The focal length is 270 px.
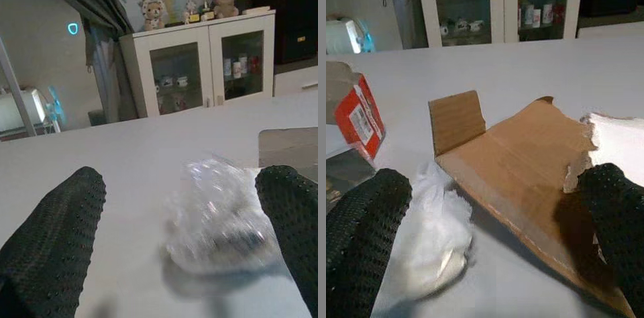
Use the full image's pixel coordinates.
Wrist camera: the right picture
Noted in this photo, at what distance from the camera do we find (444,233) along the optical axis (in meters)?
0.120

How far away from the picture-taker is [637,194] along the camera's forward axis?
0.245 ft

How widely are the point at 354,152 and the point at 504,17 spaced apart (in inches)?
45.76

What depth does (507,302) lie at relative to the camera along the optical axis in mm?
116

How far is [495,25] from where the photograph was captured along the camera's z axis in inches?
45.47

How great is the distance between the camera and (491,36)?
3.893ft

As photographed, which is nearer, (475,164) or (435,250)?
(435,250)

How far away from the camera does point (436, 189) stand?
13.5cm

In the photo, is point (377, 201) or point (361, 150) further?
point (361, 150)

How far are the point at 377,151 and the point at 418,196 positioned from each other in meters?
0.118

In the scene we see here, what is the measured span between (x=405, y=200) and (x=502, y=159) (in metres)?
0.083

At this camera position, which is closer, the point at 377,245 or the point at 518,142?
the point at 377,245

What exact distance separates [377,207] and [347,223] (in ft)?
0.038

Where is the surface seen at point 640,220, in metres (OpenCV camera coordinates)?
(0.041, 0.016, 0.071)

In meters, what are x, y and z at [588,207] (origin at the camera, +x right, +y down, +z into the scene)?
(0.038, 0.018, 0.101)

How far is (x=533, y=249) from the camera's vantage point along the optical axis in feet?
0.421

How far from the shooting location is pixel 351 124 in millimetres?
193
